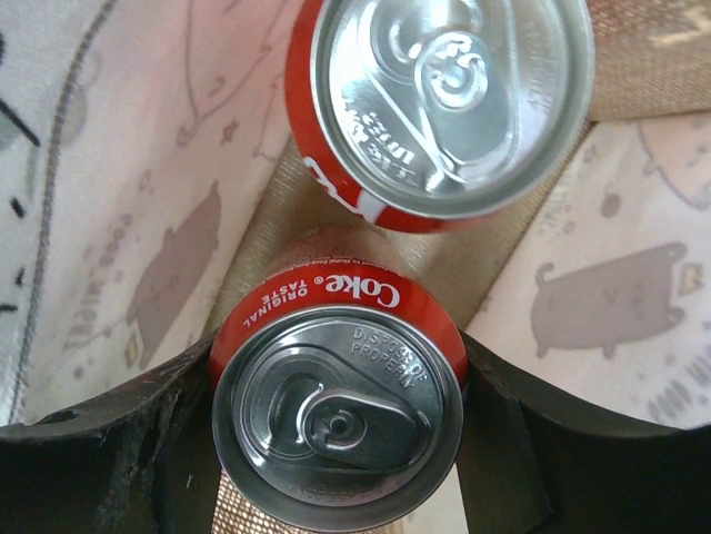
Which lies at the greater depth: point <508, 274> or point <129, 476>?
Point <508, 274>
Does point <351, 283> or point <493, 266> sit farther from the camera?
Point <493, 266>
how far away is point <71, 300> from the camera in this shot
Use metres. Roughly is fine.
0.09 meters
Let me know the depth of point <474, 481>. Use metres. Roughly is fine.
0.10 meters
Point <1, 234> is less than 0.1 meters from camera, true? Reply YES or NO.
YES
